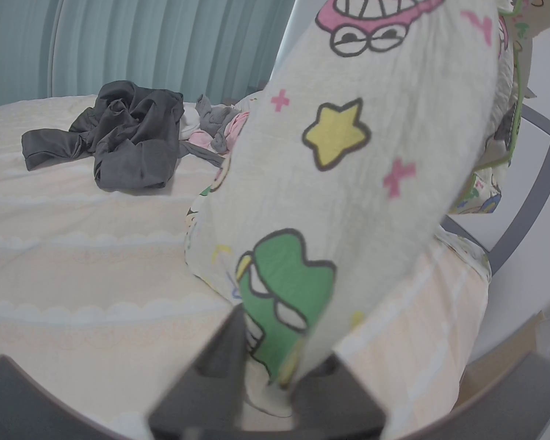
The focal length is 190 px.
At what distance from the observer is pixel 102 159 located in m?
0.19

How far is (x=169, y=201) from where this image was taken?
0.712 ft

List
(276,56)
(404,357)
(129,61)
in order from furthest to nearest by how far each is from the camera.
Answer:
(276,56), (129,61), (404,357)

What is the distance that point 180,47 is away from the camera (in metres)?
0.89

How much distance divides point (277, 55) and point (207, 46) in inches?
22.76

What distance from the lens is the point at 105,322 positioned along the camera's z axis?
0.10m

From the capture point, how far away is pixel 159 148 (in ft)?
0.82

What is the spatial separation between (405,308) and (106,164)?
412 millimetres

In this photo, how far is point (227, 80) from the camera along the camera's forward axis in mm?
1273

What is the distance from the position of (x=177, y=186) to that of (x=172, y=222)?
80mm

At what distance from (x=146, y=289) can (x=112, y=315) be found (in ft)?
0.11

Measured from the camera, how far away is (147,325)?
0.11 metres

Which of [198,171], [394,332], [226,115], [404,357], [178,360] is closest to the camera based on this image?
[178,360]

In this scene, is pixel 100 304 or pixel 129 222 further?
pixel 129 222

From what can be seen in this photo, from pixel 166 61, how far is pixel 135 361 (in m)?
1.57

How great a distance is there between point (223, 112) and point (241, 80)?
129.7 centimetres

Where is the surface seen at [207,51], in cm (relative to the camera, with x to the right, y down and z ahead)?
(-47.2, -119.6, 99.7)

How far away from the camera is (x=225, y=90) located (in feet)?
4.34

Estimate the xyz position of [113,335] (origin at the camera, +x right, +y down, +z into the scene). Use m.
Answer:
(-0.108, 0.081, 0.092)

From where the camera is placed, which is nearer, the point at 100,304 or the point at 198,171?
the point at 100,304

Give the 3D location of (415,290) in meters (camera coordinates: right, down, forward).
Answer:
(0.190, 0.098, 0.218)

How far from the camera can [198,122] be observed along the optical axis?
40.9 centimetres
